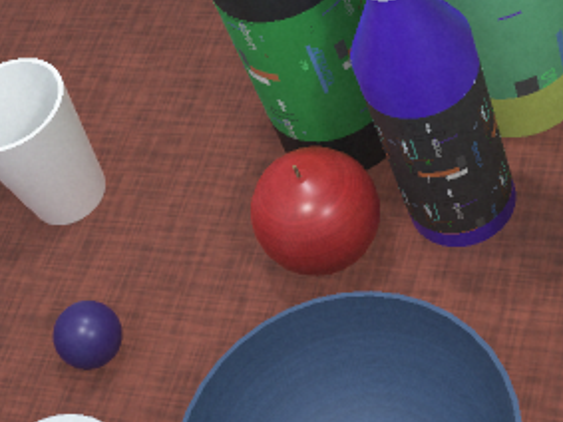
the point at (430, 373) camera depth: 79cm
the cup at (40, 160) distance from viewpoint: 89cm
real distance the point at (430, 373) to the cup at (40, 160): 29cm
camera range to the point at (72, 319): 86cm
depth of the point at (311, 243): 82cm
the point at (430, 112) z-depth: 75cm
